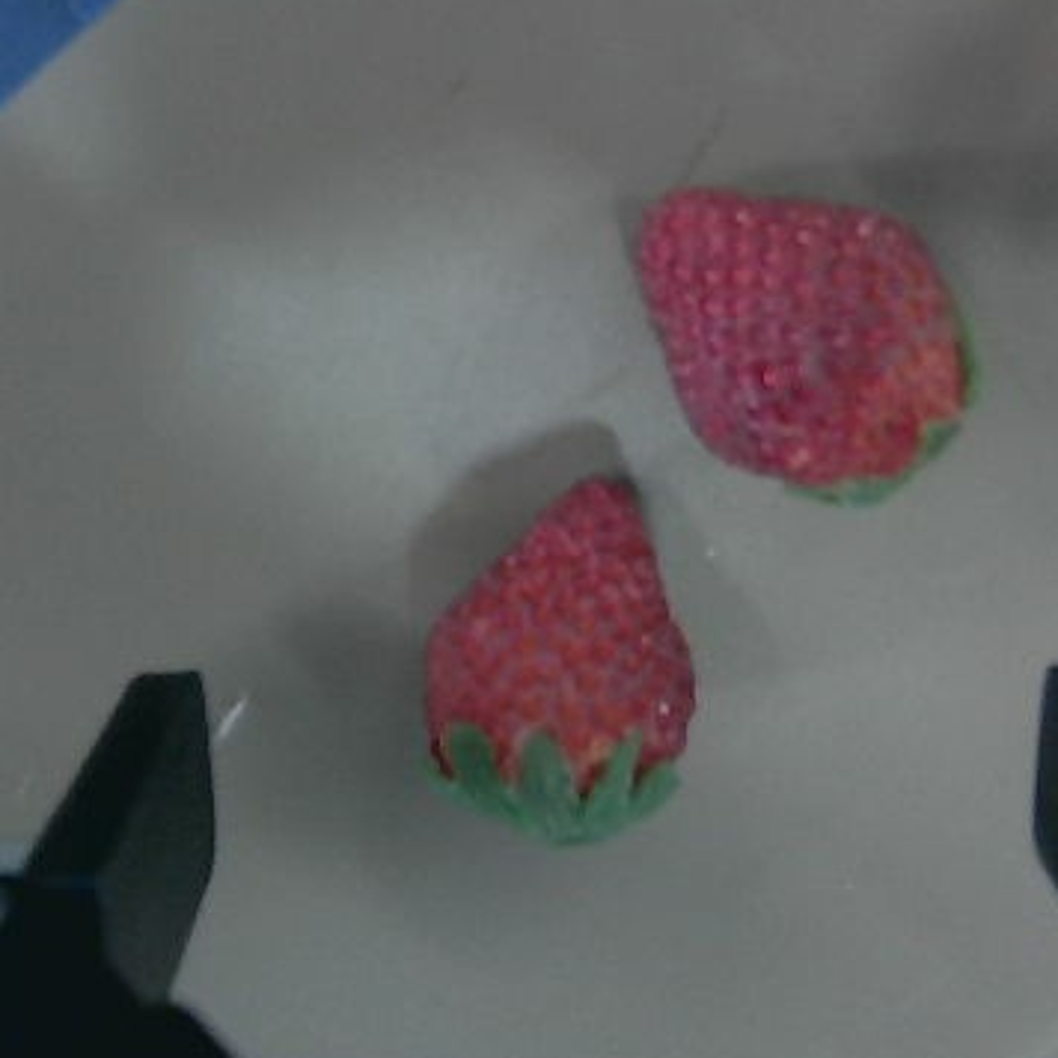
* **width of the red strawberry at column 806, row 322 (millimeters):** 32
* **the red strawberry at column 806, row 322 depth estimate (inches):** 5
